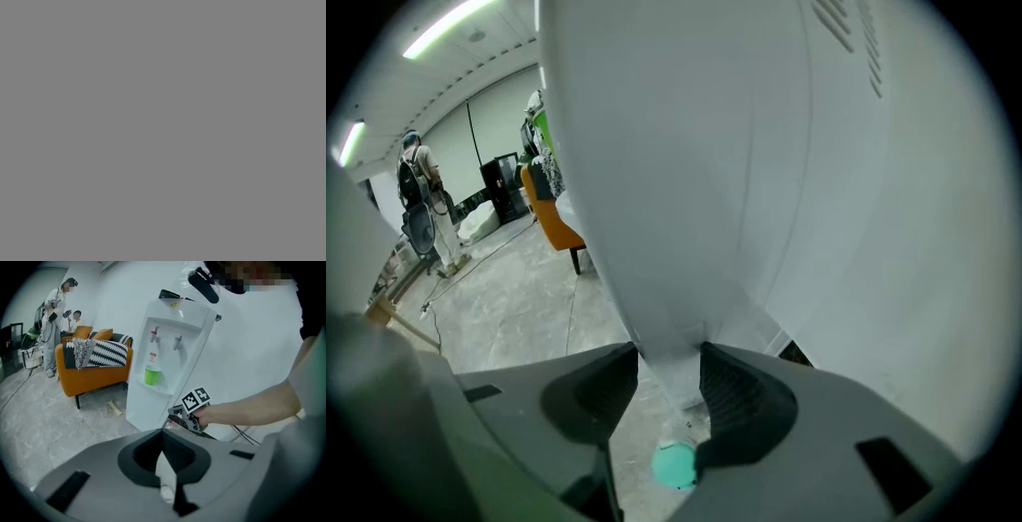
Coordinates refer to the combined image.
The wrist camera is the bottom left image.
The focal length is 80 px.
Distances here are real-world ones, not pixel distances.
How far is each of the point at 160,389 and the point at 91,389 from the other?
2.166 ft

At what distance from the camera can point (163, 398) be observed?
369 millimetres

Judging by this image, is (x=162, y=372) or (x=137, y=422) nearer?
(x=162, y=372)

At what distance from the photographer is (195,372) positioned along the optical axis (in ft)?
1.78

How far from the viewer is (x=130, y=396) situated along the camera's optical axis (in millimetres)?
476

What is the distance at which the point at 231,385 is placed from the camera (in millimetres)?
448

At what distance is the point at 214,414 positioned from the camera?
0.20m

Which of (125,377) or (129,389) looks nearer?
(129,389)

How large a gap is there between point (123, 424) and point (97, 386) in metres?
0.42

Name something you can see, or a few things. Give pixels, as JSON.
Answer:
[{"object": "water dispenser", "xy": [164, 358]}]

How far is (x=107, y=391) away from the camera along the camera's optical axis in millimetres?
827

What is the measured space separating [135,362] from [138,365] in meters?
0.02

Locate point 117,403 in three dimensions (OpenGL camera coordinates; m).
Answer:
(-0.473, -0.127, -0.746)

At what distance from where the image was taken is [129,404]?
51.2 cm

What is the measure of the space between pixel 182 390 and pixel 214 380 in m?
0.35

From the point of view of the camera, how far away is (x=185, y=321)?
0.702ft

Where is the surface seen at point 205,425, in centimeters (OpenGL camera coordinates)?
(15.9, -12.9, -25.3)

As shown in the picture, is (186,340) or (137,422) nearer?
(186,340)
